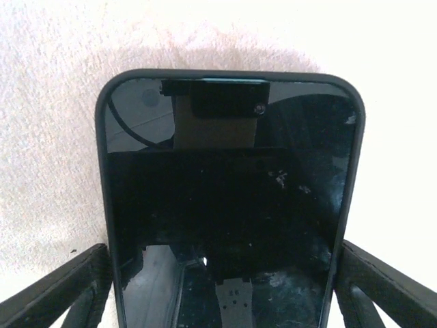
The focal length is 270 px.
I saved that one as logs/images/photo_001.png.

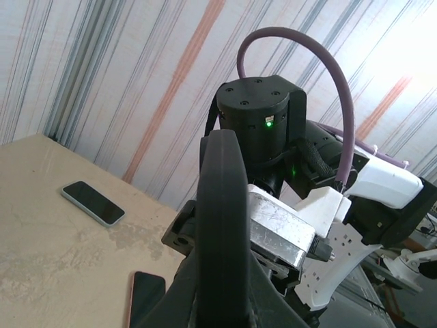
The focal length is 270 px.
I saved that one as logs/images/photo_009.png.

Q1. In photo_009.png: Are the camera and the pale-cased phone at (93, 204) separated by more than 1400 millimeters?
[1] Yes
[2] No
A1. [2] No

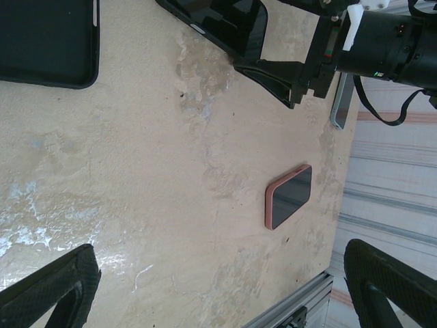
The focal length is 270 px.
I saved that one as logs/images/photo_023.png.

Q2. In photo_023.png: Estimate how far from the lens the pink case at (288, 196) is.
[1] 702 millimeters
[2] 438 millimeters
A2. [2] 438 millimeters

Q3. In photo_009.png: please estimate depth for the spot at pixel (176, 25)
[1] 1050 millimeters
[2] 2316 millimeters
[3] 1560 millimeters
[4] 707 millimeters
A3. [4] 707 millimeters

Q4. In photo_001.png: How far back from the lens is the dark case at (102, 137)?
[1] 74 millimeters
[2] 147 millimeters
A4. [1] 74 millimeters

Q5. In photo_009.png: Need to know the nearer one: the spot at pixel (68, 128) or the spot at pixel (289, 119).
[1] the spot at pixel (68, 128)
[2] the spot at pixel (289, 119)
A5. [2] the spot at pixel (289, 119)

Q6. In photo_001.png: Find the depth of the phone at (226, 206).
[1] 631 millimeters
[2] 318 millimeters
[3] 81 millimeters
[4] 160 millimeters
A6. [3] 81 millimeters

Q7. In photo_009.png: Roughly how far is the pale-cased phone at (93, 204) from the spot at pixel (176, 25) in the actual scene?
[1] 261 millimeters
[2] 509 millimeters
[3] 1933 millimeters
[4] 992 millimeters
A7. [2] 509 millimeters

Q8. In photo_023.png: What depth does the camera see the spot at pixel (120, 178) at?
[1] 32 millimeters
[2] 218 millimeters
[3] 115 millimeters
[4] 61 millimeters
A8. [2] 218 millimeters

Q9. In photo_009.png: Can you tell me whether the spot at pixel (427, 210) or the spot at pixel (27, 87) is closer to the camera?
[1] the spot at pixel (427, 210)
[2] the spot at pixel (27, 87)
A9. [1] the spot at pixel (427, 210)

